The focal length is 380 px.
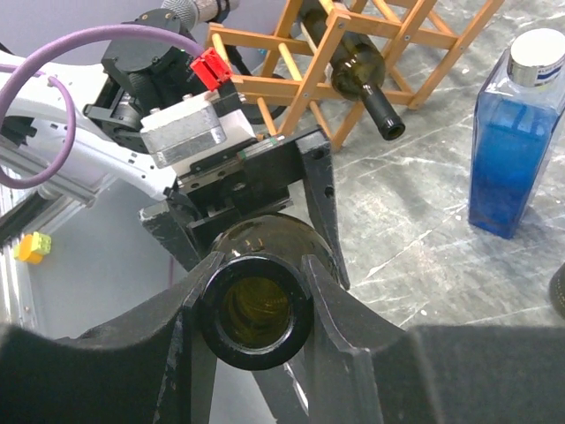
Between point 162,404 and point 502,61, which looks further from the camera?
point 502,61

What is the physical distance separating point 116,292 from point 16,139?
0.356 metres

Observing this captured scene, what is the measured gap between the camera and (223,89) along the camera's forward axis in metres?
0.207

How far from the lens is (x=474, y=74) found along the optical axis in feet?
2.031

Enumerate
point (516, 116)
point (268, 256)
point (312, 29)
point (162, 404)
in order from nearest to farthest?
1. point (162, 404)
2. point (268, 256)
3. point (516, 116)
4. point (312, 29)

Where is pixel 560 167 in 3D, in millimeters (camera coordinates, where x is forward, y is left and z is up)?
(517, -374, 60)

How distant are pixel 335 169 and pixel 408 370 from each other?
2.066 feet

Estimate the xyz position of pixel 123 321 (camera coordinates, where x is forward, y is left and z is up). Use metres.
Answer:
(0.081, 0.034, -0.023)

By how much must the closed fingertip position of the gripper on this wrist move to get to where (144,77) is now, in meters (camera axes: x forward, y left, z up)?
(0.111, 0.087, 0.111)

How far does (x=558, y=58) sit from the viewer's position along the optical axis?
25.4cm

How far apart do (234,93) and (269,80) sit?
319 millimetres

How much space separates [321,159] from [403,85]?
45.7cm

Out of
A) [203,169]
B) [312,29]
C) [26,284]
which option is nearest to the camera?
[203,169]

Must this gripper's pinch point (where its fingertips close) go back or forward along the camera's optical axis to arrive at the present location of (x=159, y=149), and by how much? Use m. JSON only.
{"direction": "forward", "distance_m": 0.058}

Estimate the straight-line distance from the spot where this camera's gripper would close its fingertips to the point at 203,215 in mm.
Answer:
147

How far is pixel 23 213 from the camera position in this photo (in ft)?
2.993

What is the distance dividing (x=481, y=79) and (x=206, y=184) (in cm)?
54.7

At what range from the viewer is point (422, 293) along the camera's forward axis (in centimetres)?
52.4

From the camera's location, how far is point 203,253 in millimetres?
281

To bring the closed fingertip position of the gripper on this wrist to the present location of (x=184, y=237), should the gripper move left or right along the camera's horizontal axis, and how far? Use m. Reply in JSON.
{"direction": "left", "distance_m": 0.059}

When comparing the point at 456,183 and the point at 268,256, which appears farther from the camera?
the point at 456,183

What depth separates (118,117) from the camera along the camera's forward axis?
343 mm

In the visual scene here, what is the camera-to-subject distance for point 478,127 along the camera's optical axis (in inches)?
13.10

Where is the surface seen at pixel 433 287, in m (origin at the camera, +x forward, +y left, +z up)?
(0.522, -0.204, -0.102)

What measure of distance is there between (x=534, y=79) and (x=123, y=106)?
1.090 ft

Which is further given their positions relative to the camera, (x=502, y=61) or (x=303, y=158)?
(x=502, y=61)

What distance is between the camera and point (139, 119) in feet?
1.114
